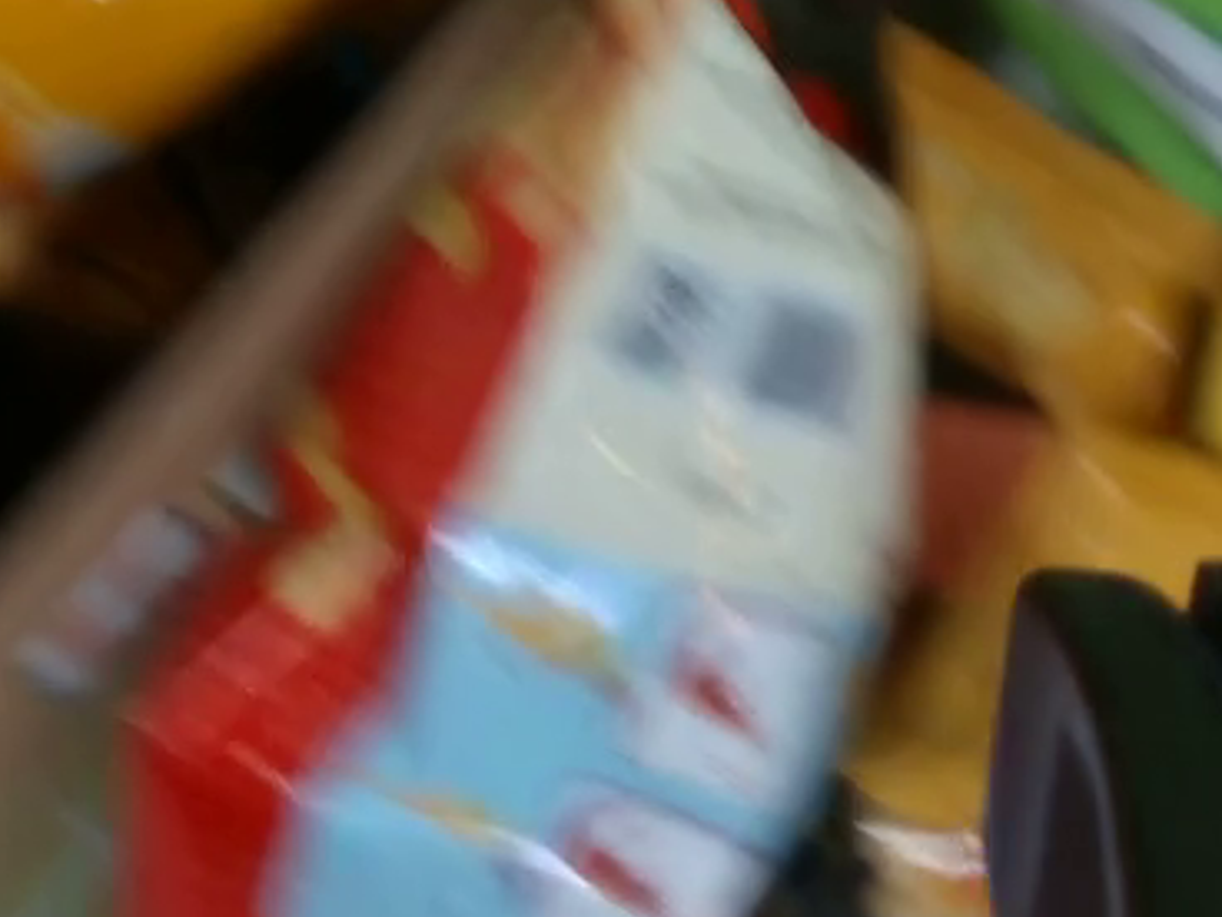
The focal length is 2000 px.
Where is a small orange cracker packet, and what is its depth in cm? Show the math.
Location: (1077, 274)
Opposite edges: (953, 348), (1084, 144)
Apparent size = sqrt((1084 - 953)**2 + (348 - 144)**2) = 242 px
True size ~ 4.5 cm
Depth = focal length * true size / apparent size = 2000 * 4.5 / 242 = 37.2 cm
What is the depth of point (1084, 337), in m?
0.373
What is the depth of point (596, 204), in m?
0.305
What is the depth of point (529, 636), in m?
0.309
